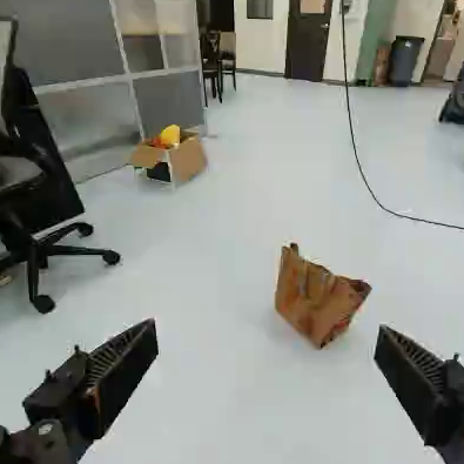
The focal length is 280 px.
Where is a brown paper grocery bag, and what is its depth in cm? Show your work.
Position in the image: (318, 298)
Endpoints: (277, 280), (350, 320)
Span in the image = √((350 − 277)² + (320 − 280)²) = 83 px
Physical span ≈ 32.7 cm
Distance = focal length × physical span / span in the image = 280 × 32.7 / 83 = 110.3 cm
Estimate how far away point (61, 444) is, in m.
0.098
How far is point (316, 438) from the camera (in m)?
0.874
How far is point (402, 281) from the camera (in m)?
1.434
